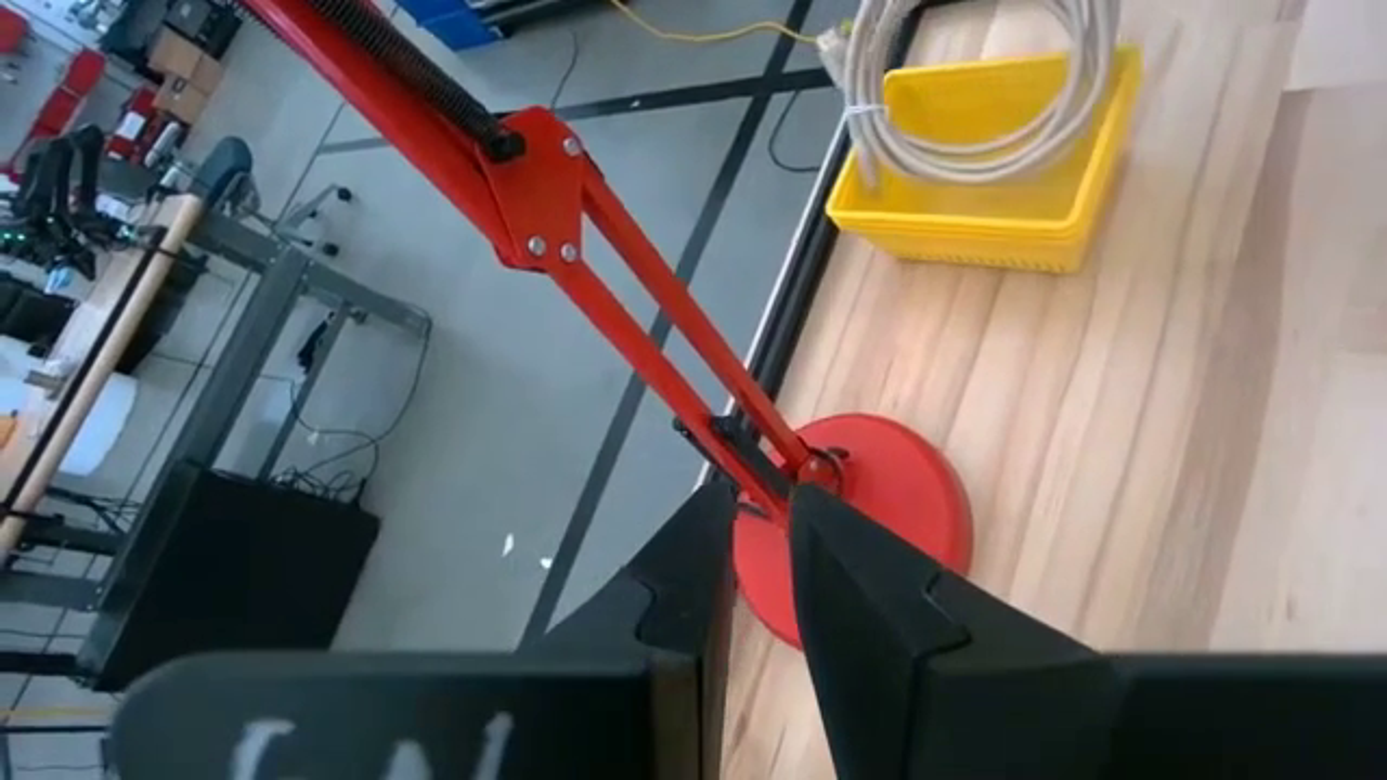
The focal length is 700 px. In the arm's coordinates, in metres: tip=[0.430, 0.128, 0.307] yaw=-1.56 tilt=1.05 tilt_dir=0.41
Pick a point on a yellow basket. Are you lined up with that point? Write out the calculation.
Yellow basket: pixel (1019, 224)
Where the gripper would land if lowered vertically: (1102, 738)
Error right in the image ≈ 0.042 m, after correcting for the viewing angle (in raw pixels, the point is left of the landing spot)
Error up in the image ≈ 0.232 m
Image right, in the arm's axes = (cos(yaw), sin(yaw)) = (cos(-1.56), sin(-1.56)) = (0.011, -1.000)
Image up, in the arm's axes = (-sin(yaw), cos(yaw)) = (1.000, 0.011)
Move = error right * image right + error up * image up = 0.042 * (0.011, -1.000) + 0.232 * (1.000, 0.011) = (0.232, -0.039) m
New position = tip + move = (0.430, 0.128) + (0.232, -0.039) = (0.662, 0.089) m
Length of the move = sqrt(0.232^2 + (-0.039)^2) = 0.235 m
Lined up (within 0.02 m)? 0.235 >= 0.02, so no
